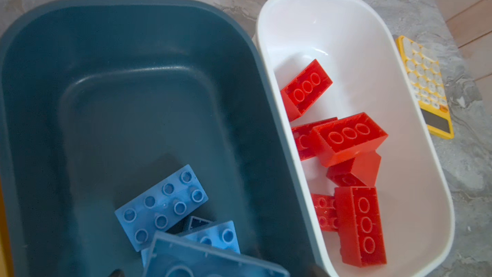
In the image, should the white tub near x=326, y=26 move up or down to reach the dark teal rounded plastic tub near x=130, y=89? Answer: down
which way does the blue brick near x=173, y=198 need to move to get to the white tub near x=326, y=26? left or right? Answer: right
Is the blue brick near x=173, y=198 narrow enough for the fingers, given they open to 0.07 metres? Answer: yes
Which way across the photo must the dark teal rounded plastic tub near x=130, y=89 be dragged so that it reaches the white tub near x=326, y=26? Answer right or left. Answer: right
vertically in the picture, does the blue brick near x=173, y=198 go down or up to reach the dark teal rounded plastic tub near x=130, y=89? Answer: up
